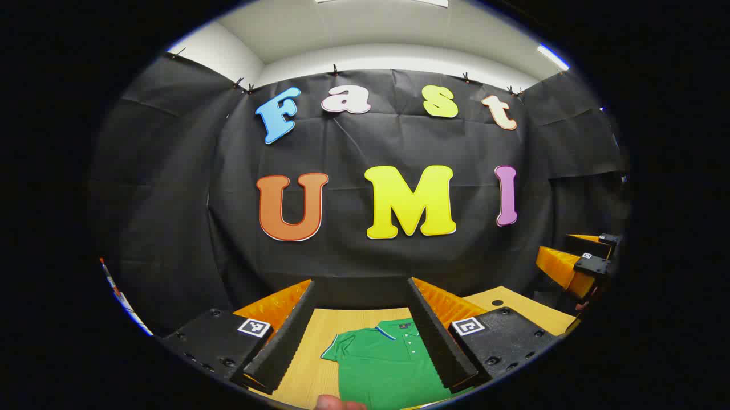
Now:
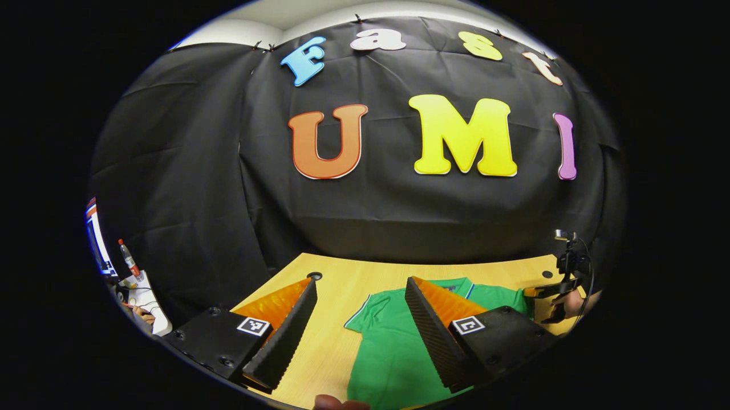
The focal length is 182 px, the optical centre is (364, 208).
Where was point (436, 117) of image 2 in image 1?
[386, 189]
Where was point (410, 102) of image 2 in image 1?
[366, 174]
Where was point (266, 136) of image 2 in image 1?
[235, 192]
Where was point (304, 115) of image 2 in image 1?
[271, 178]
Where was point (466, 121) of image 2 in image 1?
[412, 190]
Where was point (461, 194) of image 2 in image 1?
[407, 252]
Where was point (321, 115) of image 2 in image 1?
[287, 180]
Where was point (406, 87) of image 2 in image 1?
[364, 157]
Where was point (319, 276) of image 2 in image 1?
hidden
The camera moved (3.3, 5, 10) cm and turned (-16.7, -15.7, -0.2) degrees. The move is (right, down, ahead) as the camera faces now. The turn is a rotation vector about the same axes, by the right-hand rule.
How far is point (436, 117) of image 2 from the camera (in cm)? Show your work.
In image 1: (386, 189)
Lens distortion: too large to triangulate
Depth ≈ 45.1 cm
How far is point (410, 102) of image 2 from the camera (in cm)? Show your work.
In image 1: (366, 174)
Lens distortion: too large to triangulate
Depth ≈ 46.4 cm
